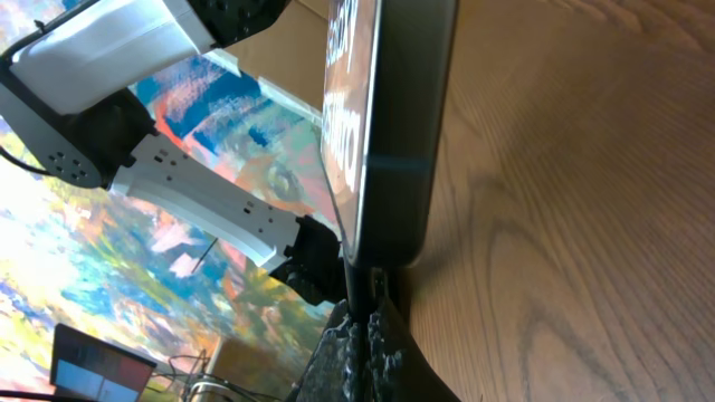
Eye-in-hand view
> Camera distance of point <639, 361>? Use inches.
8.5
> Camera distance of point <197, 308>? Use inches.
58.6
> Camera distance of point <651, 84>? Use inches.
11.9
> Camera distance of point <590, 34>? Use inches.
16.0
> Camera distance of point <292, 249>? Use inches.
16.8
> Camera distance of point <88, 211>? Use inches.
48.0
